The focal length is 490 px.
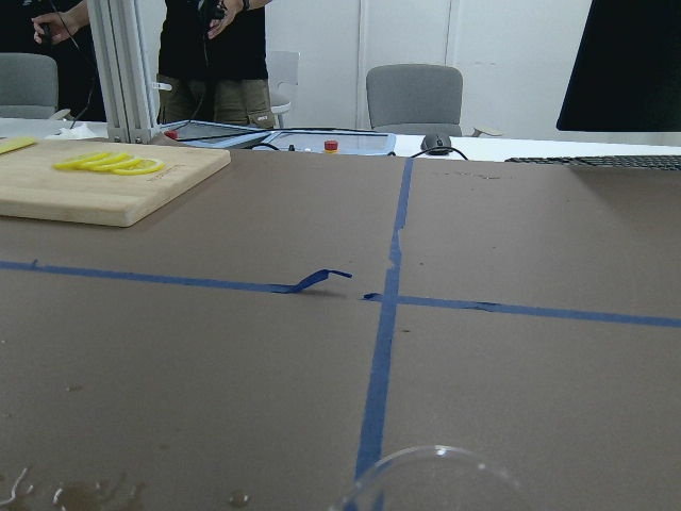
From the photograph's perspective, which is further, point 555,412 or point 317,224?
point 317,224

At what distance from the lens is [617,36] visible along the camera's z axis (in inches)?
25.29

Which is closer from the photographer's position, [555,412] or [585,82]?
[555,412]

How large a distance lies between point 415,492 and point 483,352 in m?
0.11

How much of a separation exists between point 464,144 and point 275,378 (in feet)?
3.62

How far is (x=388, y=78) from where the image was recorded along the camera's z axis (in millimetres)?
2069

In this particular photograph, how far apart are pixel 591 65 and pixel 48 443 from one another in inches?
28.48

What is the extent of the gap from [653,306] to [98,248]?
0.41 m

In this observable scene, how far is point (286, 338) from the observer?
0.29 meters

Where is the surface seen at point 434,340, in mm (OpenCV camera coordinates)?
(55, 51, 289)

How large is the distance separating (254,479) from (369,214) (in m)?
0.32

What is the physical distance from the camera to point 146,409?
0.765 ft

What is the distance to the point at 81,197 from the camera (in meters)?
0.46

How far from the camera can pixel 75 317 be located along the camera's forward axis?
30.5cm

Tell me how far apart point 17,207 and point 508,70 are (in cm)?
237.0

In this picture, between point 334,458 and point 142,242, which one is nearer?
point 334,458

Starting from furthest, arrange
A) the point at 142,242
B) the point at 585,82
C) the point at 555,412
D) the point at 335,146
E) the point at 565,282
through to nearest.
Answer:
the point at 335,146 → the point at 585,82 → the point at 142,242 → the point at 565,282 → the point at 555,412

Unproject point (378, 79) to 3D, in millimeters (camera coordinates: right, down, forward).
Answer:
(153, -732, 2063)

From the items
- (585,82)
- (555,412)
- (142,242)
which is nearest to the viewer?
(555,412)

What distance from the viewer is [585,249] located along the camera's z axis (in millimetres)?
412

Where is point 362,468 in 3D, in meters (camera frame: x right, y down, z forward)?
(0.008, 0.089, 0.204)

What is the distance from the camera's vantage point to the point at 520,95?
7.913 ft

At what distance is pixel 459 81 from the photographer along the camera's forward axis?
213.0 centimetres
